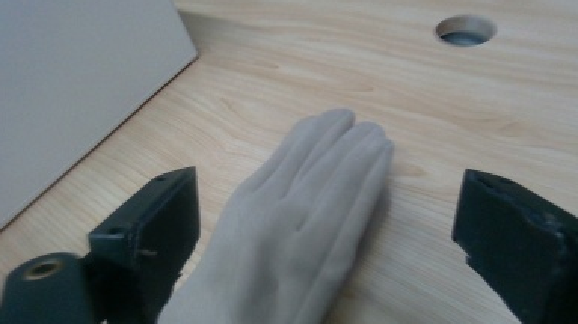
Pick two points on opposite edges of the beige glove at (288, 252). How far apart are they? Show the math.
Physical size ≈ 8.2 cm
Edges: (222, 213), (340, 283)
Size in the image = √((340 − 222)² + (283 − 213)²) = 137 px
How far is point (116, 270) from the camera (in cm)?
6.5
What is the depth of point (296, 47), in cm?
33.2
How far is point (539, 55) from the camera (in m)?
0.262
